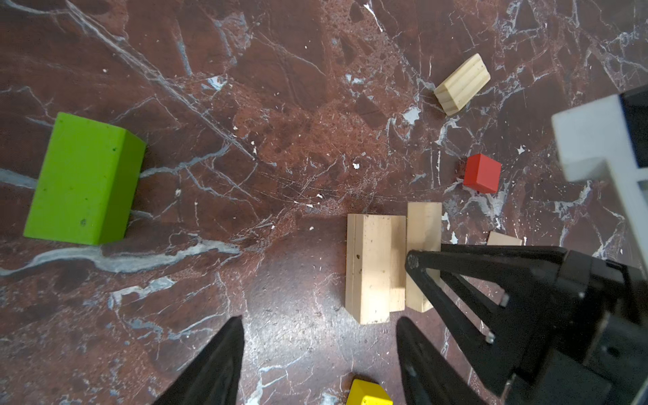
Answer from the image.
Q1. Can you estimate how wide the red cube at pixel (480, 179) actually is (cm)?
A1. 3.5

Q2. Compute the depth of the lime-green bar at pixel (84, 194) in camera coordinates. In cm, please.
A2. 12.0

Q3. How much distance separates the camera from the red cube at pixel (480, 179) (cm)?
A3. 22.7

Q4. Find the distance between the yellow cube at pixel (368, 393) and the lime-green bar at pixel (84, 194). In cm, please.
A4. 22.5

